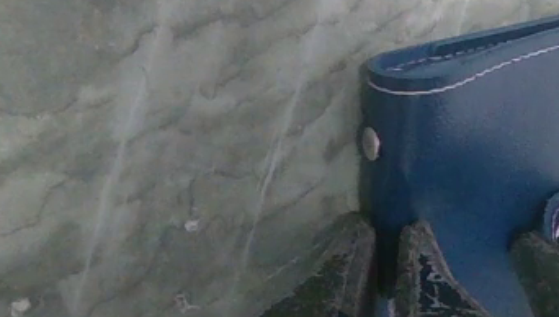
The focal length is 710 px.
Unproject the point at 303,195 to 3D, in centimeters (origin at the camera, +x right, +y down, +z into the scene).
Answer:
(0.5, 0.7, 14.0)

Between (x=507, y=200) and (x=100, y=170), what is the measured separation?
87 millimetres

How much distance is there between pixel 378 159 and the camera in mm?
136

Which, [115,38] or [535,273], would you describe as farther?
[535,273]

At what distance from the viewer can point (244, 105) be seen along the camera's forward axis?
126 mm

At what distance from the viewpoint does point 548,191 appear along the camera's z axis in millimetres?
161

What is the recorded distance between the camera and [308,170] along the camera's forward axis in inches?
5.46

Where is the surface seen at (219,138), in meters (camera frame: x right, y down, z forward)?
(-0.010, -0.004, 0.126)

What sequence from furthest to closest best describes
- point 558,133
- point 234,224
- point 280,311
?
point 558,133 > point 234,224 > point 280,311

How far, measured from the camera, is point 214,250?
0.134 metres

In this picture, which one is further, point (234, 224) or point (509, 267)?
point (509, 267)

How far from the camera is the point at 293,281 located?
0.147m

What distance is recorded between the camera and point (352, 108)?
13.8cm

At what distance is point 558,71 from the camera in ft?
0.484

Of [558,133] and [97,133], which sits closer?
[97,133]

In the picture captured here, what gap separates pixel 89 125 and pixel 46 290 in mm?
28

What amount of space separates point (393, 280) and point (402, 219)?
35 millimetres

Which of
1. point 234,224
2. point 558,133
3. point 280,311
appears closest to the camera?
point 280,311

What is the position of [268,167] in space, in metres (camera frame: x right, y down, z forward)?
(-0.001, 0.002, 0.133)

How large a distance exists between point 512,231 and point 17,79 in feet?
0.354

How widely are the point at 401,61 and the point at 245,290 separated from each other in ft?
0.177

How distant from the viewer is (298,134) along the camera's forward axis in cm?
13.4
